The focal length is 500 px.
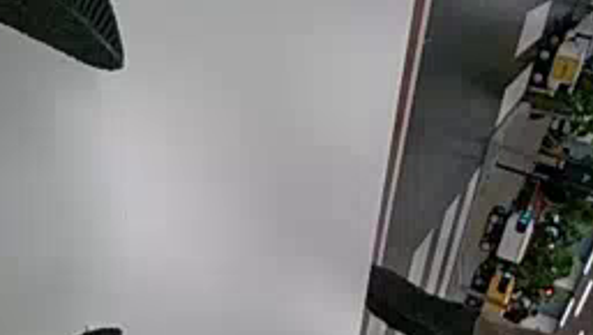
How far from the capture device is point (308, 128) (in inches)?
16.14

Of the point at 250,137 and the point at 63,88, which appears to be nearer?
the point at 63,88

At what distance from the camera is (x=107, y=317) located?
28.2 cm

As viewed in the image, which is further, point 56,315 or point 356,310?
point 356,310

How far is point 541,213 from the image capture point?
8.46 metres

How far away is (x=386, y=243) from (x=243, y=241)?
3527 millimetres

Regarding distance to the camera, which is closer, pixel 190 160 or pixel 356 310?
pixel 190 160

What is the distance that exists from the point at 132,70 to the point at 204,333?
0.21 meters

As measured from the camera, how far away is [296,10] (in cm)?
34.6

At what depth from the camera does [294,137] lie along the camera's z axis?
0.40m

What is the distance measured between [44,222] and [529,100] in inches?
326.48

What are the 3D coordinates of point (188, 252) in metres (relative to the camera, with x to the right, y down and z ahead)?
(-0.070, 0.056, 0.328)

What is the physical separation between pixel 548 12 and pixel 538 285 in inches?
180.50

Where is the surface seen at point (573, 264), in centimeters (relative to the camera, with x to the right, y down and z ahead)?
(482.9, 168.6, 833.0)

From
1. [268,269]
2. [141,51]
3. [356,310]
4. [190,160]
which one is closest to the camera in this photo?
[141,51]

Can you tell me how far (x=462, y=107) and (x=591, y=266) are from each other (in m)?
5.58

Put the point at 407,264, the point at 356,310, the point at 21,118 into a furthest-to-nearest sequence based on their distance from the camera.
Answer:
1. the point at 407,264
2. the point at 356,310
3. the point at 21,118

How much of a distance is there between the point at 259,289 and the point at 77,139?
0.768 feet

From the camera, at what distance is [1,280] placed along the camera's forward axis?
0.22 metres

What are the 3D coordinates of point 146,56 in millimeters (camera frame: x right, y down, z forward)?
(-73, -54, 252)

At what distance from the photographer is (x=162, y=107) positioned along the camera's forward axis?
0.889ft

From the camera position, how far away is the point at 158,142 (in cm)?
27.5

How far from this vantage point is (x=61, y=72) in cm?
21.8
